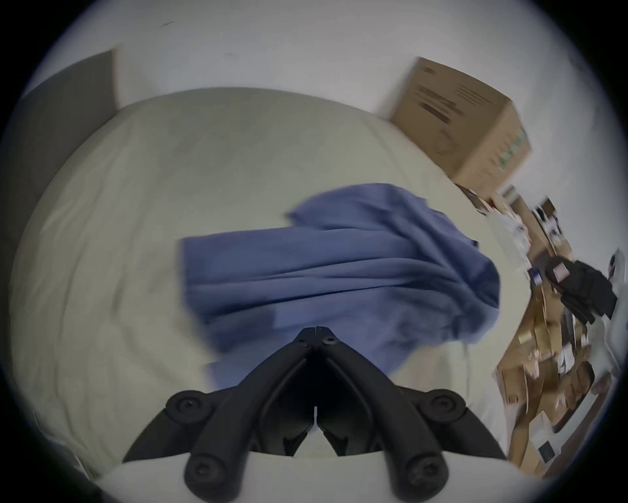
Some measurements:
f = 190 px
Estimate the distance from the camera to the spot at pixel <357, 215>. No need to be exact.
0.25 meters
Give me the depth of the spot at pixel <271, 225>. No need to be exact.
0.22 meters
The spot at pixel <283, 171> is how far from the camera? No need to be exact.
0.28 meters
